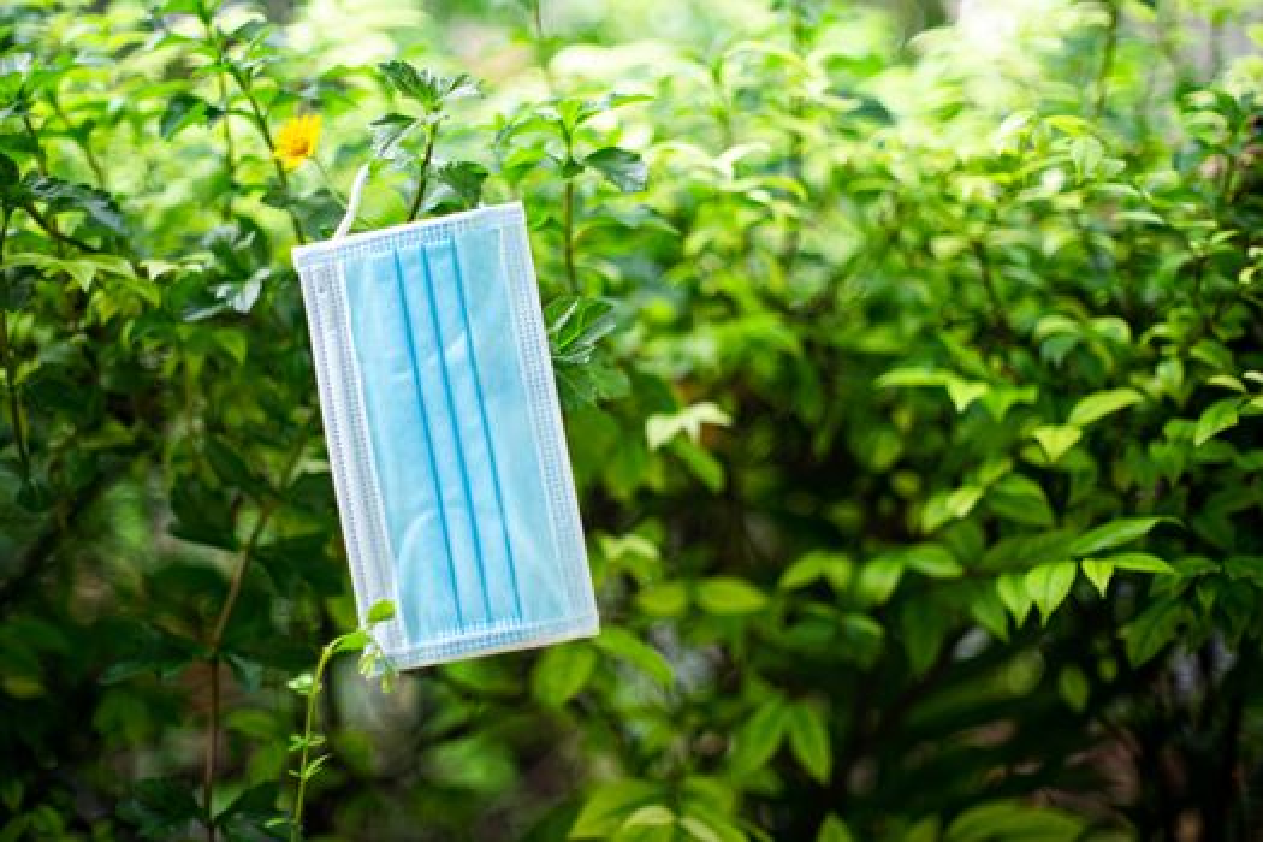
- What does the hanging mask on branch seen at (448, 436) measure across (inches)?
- Around 3.5 inches, I'd say.
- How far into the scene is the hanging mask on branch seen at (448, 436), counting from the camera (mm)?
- Approximately 780 millimetres.
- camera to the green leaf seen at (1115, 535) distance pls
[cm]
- About 88.5 centimetres from the camera.
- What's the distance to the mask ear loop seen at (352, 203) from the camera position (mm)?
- The mask ear loop seen at (352, 203) sits about 800 millimetres away.
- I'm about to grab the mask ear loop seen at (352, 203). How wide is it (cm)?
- roughly 0.4 centimetres
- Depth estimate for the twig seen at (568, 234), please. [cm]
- 91.8 centimetres from the camera.
